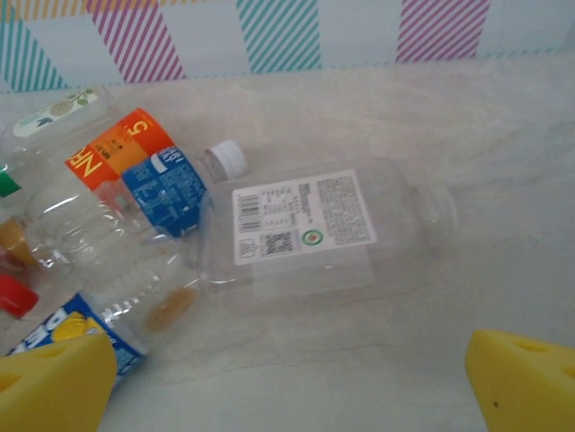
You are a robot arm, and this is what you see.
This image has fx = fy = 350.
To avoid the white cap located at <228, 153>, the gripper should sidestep right.
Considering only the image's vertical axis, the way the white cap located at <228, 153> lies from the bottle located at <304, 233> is up.
